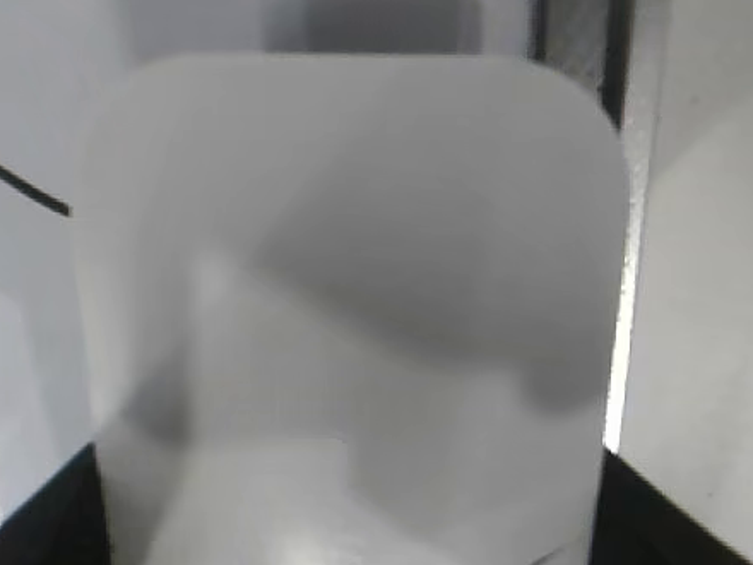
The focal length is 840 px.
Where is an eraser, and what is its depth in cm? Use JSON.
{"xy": [348, 386], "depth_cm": 9.3}
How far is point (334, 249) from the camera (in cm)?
8.8
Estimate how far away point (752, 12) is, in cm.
12.9
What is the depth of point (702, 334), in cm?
15.6
